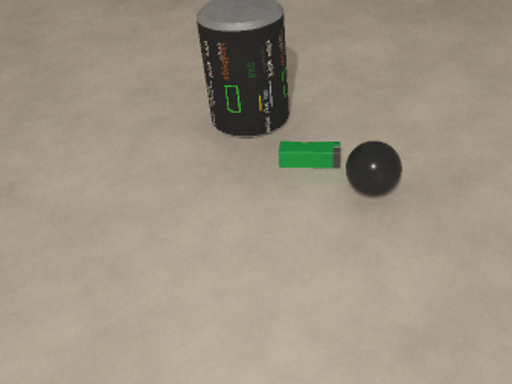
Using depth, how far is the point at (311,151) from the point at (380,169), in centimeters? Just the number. 7.2
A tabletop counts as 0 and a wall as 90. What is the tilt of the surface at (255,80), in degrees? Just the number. 90
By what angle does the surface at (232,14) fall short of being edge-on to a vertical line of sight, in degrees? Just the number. 90
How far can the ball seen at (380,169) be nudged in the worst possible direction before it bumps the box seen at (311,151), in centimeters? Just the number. 1.7
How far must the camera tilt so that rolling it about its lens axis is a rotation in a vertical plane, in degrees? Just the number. 39
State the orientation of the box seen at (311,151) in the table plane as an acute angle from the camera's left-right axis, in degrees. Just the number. 8
